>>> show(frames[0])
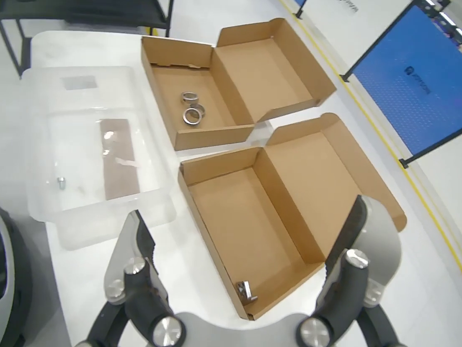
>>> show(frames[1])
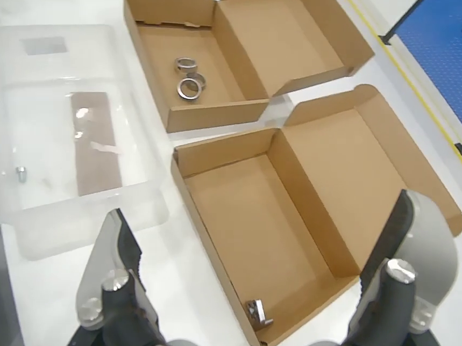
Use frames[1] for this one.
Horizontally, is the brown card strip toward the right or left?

left

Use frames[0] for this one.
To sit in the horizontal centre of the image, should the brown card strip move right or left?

right

